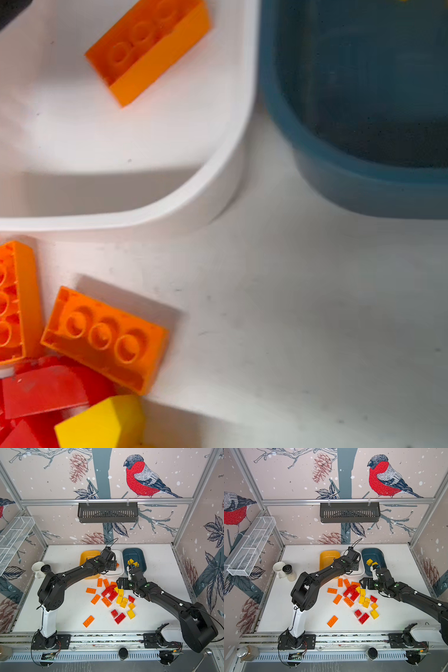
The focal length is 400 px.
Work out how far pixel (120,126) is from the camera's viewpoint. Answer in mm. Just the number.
234
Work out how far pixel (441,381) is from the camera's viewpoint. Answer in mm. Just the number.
178
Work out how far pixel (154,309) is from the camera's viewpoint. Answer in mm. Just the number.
204
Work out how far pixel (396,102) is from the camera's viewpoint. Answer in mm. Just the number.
210
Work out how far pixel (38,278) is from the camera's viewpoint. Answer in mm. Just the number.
220
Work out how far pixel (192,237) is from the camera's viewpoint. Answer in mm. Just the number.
211
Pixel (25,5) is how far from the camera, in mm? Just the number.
116
